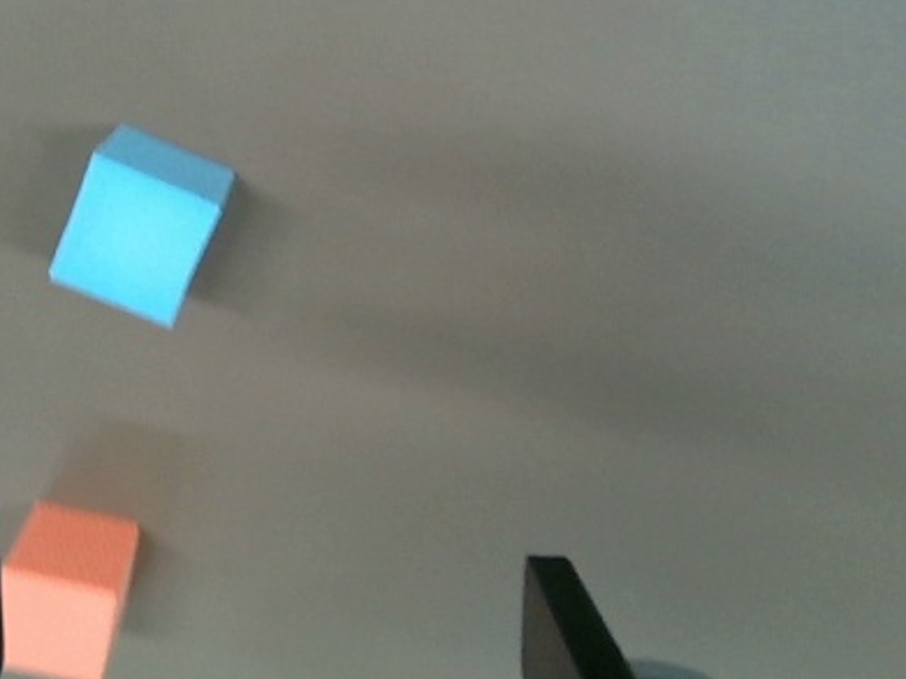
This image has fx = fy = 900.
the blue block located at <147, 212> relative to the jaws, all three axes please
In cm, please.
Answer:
left 6.6 cm, up 4.9 cm and forward 23.3 cm
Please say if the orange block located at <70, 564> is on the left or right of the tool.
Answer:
left
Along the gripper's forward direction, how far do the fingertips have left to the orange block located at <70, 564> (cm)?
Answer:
29.8 cm
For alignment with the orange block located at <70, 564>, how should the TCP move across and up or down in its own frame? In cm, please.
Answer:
left 12.4 cm and down 14.3 cm
